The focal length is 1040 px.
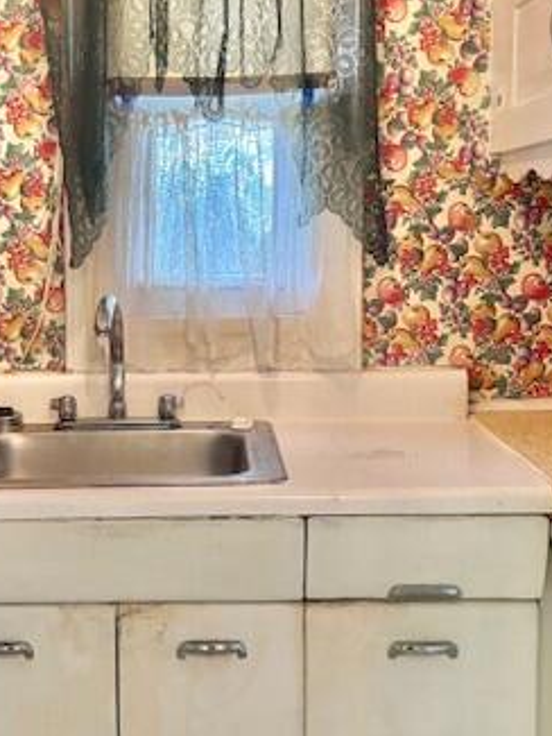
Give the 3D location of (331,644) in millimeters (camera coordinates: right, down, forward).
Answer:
(88, 444, 1710)

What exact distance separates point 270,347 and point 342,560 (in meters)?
0.70

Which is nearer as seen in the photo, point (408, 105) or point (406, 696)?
point (406, 696)

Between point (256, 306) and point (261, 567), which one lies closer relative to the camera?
point (261, 567)

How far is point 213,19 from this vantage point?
2151 millimetres

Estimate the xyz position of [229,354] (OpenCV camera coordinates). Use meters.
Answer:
(-0.10, -0.03, 2.28)

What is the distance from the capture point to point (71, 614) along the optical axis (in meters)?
1.68

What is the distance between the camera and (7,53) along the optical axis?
2212mm

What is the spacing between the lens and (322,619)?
1.70 m

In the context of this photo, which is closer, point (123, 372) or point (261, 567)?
point (261, 567)

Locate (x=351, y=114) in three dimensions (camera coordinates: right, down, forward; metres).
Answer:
(0.16, -0.54, 2.20)

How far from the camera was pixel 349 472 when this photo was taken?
182 centimetres

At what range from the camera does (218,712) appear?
1718 mm

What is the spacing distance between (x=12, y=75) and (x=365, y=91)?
2.53 ft

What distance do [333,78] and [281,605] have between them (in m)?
1.12

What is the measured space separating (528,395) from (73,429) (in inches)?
40.1

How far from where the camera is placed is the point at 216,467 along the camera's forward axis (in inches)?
85.6

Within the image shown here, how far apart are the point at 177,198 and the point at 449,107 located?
2.09 ft

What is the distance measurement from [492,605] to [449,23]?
1.27 meters

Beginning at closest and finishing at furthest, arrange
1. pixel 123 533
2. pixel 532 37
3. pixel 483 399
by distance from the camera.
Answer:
pixel 123 533 → pixel 532 37 → pixel 483 399

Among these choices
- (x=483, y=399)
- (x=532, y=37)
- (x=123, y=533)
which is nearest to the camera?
(x=123, y=533)

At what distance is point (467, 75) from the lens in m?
2.29

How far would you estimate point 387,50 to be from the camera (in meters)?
2.27
